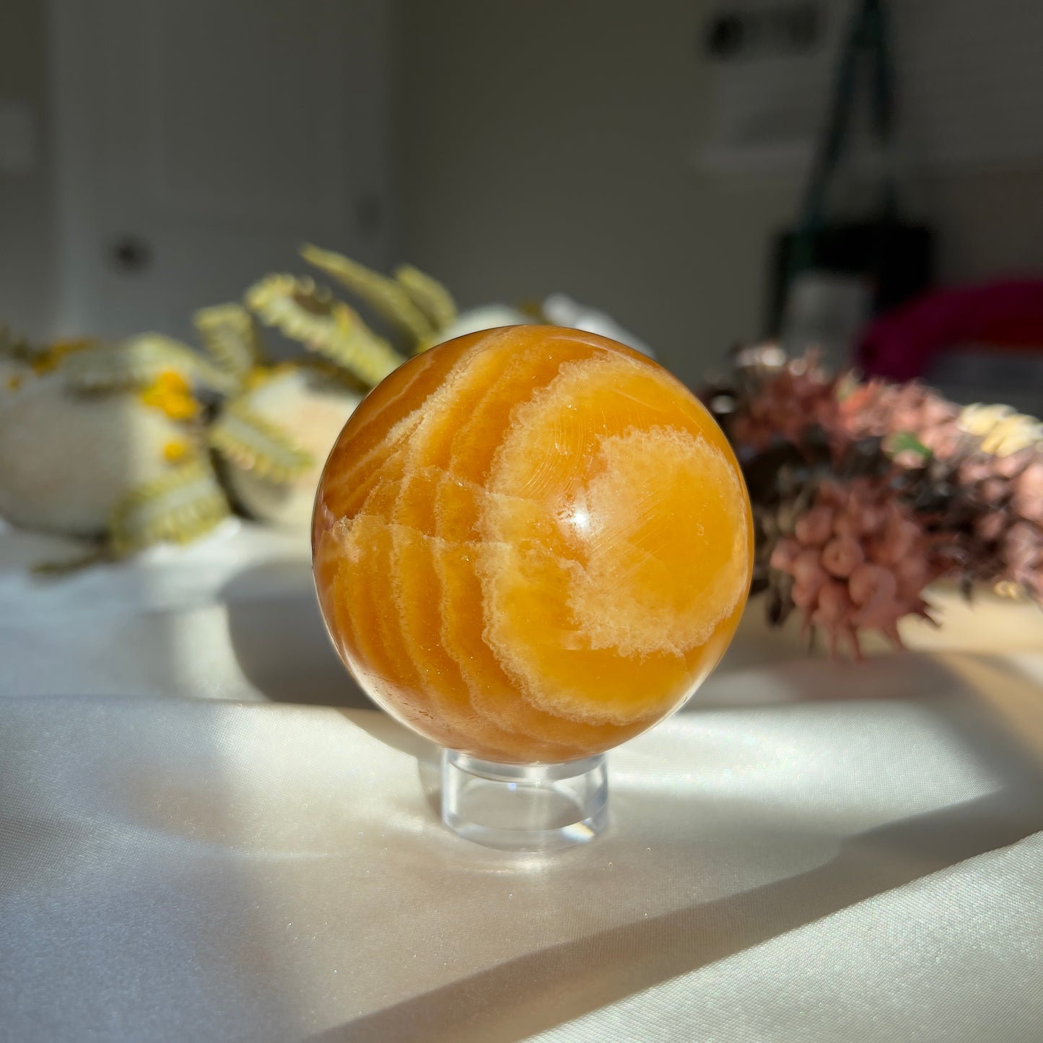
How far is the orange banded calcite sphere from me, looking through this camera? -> 19.6 cm
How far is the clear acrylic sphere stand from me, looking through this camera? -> 22.5 cm
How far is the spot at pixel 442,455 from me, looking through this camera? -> 20.0 cm
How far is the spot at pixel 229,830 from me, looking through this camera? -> 21.9 cm
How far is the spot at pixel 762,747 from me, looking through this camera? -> 25.1 cm
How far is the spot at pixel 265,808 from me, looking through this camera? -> 22.4 cm
